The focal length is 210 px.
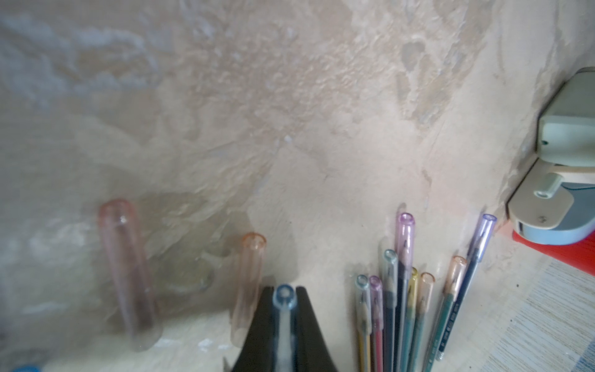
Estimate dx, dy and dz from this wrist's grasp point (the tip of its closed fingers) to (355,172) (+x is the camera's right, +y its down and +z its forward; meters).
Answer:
(0.033, -0.054, 0.005)

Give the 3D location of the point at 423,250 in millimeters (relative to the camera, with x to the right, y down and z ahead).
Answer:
(101, 49, 155)

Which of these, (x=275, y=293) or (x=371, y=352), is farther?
(x=371, y=352)

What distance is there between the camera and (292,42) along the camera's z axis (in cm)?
6.9

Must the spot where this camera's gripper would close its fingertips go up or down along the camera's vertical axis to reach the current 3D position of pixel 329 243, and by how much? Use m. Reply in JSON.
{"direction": "up", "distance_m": 0.020}

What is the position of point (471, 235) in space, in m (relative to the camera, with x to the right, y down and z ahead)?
(0.168, 0.047, 0.190)

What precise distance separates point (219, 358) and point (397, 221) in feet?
0.381

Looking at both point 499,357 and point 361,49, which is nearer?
point 361,49

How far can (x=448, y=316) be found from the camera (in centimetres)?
21.8

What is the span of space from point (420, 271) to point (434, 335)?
0.119 m

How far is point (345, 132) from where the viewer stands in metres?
0.090

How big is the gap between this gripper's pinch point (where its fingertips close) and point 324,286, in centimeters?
2.7

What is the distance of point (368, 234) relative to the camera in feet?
0.388

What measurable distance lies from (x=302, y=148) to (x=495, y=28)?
134mm

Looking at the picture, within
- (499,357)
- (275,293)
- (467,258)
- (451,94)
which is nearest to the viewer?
(275,293)

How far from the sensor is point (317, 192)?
9.3 cm

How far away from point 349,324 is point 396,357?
7.6 cm

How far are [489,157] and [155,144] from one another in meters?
0.217

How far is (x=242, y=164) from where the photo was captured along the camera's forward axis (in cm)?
7.4

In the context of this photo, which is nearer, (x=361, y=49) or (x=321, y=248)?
(x=361, y=49)

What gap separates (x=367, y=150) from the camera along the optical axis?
3.93 inches

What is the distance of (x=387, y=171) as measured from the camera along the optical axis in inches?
4.36

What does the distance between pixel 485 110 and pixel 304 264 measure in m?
0.151

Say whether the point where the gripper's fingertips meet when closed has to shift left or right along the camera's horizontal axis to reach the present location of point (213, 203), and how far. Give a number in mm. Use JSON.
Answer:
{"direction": "left", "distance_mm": 26}

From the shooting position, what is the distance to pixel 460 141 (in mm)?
135

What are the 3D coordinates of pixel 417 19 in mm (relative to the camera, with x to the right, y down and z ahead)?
(56, -66, 90)

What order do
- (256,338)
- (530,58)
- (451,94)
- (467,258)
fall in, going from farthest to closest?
(467,258) → (530,58) → (451,94) → (256,338)
